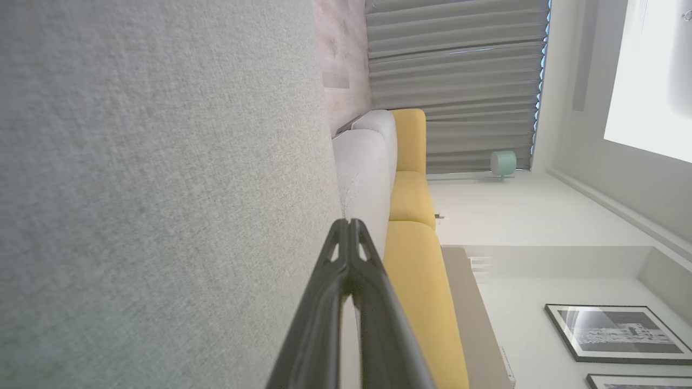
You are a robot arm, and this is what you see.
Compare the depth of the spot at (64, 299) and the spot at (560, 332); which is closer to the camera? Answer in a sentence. Comparing the spot at (64, 299) with the spot at (560, 332), the nearer to the camera is the spot at (64, 299).
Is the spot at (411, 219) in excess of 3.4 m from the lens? nope
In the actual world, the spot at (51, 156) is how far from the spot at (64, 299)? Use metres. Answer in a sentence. From the spot at (51, 156) to the spot at (64, 299) it is 0.06 m.
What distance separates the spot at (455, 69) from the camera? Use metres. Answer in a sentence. The range from the camera to the spot at (455, 69) is 3.20 m.
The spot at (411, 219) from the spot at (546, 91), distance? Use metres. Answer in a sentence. The actual distance between the spot at (411, 219) and the spot at (546, 91) is close to 2.74 m.
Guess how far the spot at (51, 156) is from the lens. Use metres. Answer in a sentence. The camera is separated from the spot at (51, 156) by 0.09 m.
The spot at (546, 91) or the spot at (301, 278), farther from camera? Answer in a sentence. Ranking the spot at (546, 91) and the spot at (301, 278) by depth, the farther comes out as the spot at (546, 91).
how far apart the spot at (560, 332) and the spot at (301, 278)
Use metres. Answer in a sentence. distance from the spot at (560, 332) to the spot at (301, 278) is roughly 1.99 m
